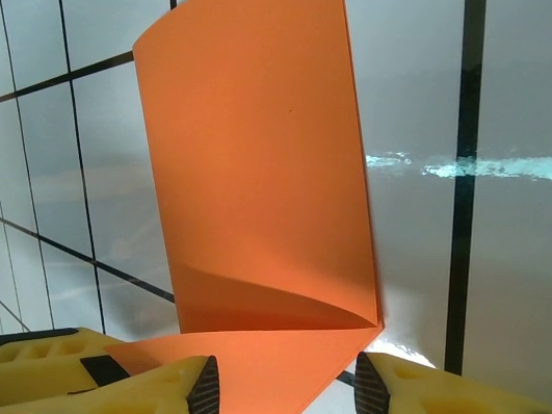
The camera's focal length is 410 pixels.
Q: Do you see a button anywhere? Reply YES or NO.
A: NO.
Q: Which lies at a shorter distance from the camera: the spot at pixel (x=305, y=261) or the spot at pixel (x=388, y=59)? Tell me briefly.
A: The spot at pixel (x=388, y=59).
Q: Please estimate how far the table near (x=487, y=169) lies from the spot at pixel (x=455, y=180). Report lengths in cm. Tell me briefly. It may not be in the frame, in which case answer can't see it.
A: I'd say 0.6 centimetres.
